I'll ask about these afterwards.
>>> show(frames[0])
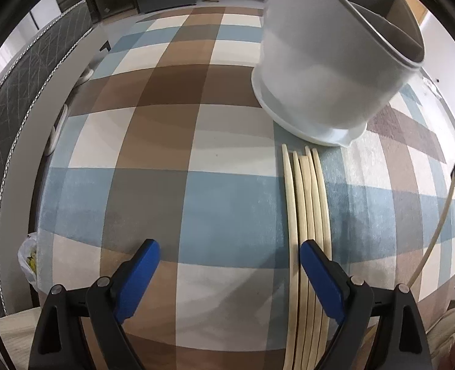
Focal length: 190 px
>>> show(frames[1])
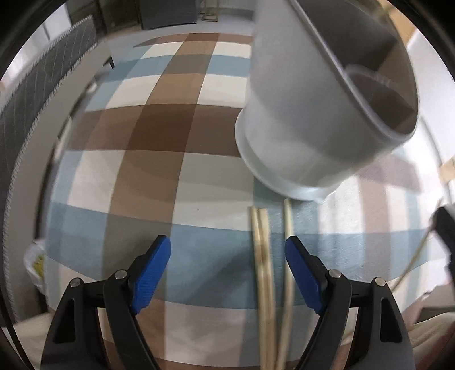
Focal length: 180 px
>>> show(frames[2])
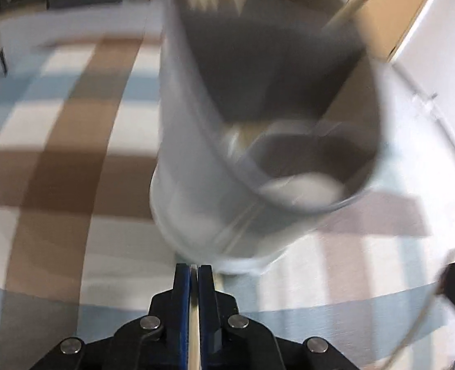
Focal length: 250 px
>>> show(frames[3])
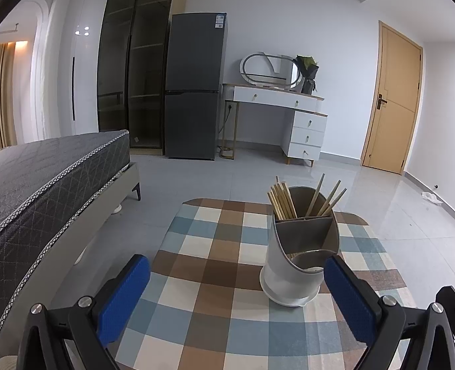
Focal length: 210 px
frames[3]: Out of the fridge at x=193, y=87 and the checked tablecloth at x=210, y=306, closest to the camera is the checked tablecloth.
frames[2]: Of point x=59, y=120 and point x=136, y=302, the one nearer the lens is point x=136, y=302.
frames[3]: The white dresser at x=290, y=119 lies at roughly 189.1 centimetres from the camera.
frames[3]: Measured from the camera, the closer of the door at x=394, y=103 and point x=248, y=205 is point x=248, y=205.
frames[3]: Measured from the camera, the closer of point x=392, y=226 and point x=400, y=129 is point x=392, y=226.
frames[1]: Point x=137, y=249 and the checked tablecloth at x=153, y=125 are 12.1 centimetres apart.
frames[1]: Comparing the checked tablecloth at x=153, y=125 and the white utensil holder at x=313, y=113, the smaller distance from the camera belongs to the white utensil holder.
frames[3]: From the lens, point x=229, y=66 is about 197.6 centimetres away.
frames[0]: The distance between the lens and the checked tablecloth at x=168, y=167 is 13.2 centimetres.
